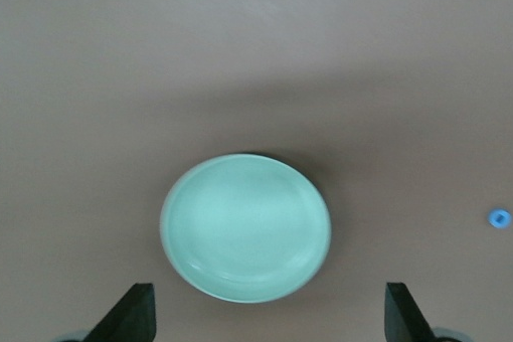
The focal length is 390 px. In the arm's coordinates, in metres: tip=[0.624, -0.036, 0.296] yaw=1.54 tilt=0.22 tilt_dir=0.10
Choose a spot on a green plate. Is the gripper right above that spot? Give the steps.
Green plate: at (246, 222)
Spot straight below the gripper: (278, 117)
Gap right in the picture ~ -0.044 m
Gap up in the picture ~ -0.132 m
Picture right, in the arm's axes = (cos(yaw), sin(yaw)) = (cos(1.54), sin(1.54)) = (0.031, 1.000)
Picture up, in the arm's axes = (-sin(yaw), cos(yaw)) = (-1.000, 0.031)
Move = gap right * picture right + gap up * picture up = -0.044 * (0.031, 1.000) + (-0.132) * (-1.000, 0.031) = (0.131, -0.048) m
Target = tip + move = (0.624, -0.036) + (0.131, -0.048) = (0.755, -0.084) m
Distance to move = sqrt(0.131**2 + (-0.048)**2) = 0.140 m
Lined up (within 0.02 m)? 0.140 >= 0.02, so no
